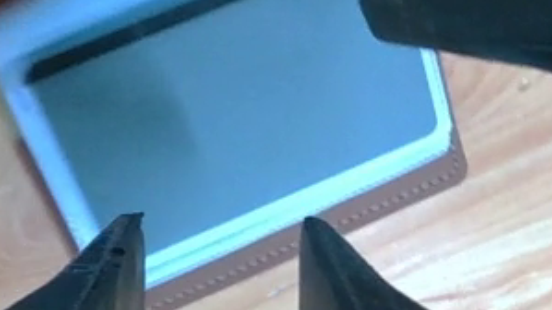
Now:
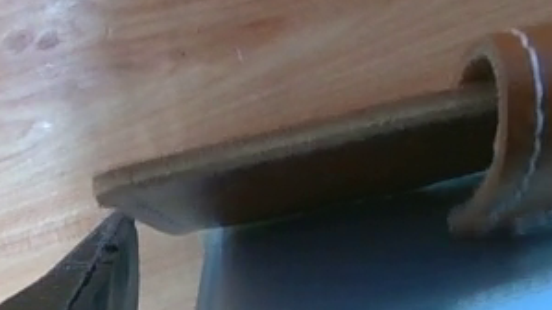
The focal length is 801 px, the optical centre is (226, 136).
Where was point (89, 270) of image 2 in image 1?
on the gripper
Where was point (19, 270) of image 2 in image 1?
out of view
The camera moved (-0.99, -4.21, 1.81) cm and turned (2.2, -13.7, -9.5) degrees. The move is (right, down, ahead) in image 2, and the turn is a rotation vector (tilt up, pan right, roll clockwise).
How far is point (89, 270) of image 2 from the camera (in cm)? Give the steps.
Same point in image 1: it moves with the camera, so can't triangulate
Depth ≈ 11.1 cm
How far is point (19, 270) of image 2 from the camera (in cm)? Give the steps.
Same point in image 1: out of view, so can't triangulate
Depth ≈ 16.7 cm
